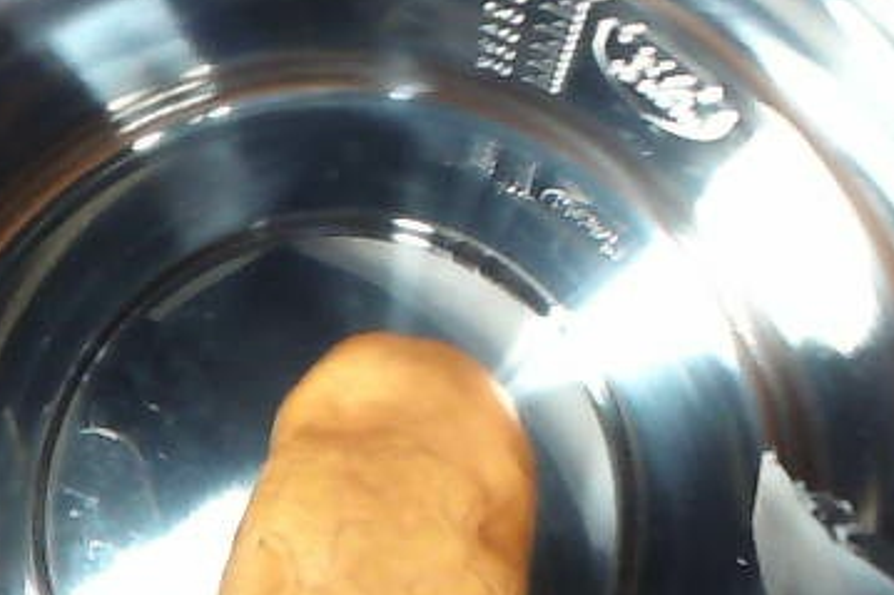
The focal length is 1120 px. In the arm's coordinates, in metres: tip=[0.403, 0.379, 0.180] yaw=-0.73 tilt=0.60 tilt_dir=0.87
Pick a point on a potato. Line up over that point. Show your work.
Potato: at (372, 586)
Spot straight below the gripper: (381, 525)
Offset right in the picture ~ -0.001 m
Offset up in the picture ~ -0.009 m
Picture right, in the arm's axes = (cos(yaw), sin(yaw)) = (cos(-0.73), sin(-0.73)) = (0.745, -0.667)
Picture up, in the arm's axes = (-sin(yaw), cos(yaw)) = (0.667, 0.745)
Move = offset right * picture right + offset up * picture up = -0.001 * (0.745, -0.667) + (-0.009) * (0.667, 0.745) = (-0.007, -0.006) m
Target = tip + move = (0.403, 0.379) + (-0.007, -0.006) = (0.396, 0.373) m
Distance to move = sqrt((-0.007)**2 + (-0.006)**2) = 0.009 m
Lined up before moving (within 0.02 m)? 0.009 < 0.02, so yes
